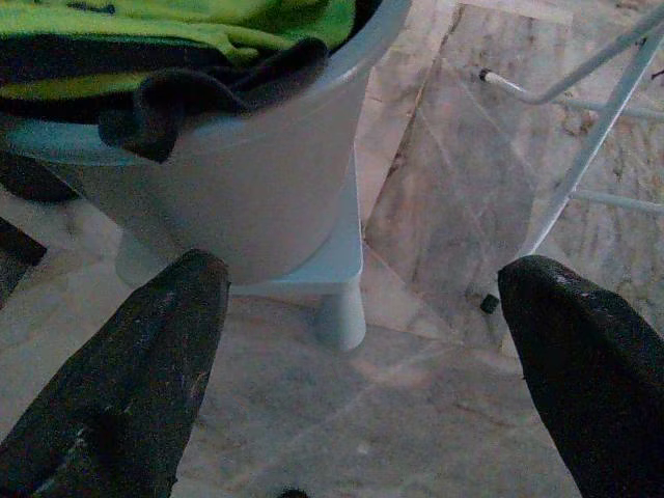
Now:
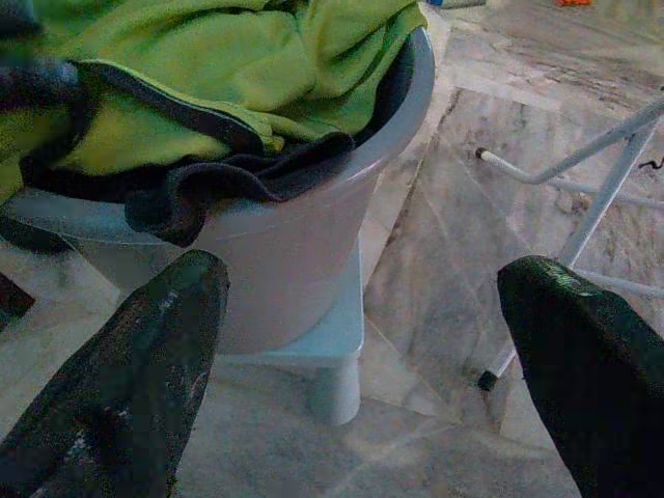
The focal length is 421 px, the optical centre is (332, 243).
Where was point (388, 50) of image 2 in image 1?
out of view
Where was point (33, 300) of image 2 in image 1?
[45, 249]
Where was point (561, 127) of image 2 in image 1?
[572, 40]
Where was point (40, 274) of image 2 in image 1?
[48, 223]
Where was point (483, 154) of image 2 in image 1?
[487, 75]
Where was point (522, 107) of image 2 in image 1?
[530, 21]
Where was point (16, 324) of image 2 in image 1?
[30, 273]
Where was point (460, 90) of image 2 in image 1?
[463, 7]
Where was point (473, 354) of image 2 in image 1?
[476, 279]
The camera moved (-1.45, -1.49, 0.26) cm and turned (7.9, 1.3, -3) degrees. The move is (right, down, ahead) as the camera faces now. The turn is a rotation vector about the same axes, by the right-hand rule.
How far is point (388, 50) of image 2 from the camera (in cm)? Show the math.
In image 1: out of view, so can't triangulate
Estimated depth ≈ 28.2 cm
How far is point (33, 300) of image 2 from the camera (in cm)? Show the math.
In image 1: (45, 249)
Lens distortion: small
Without the rotation = (45, 249) rotated by (-7.9, -1.3, 3) degrees = (27, 292)
Parallax in y = 292 − 300 = -8 px, too small to triangulate
Estimated depth ≈ 78.0 cm
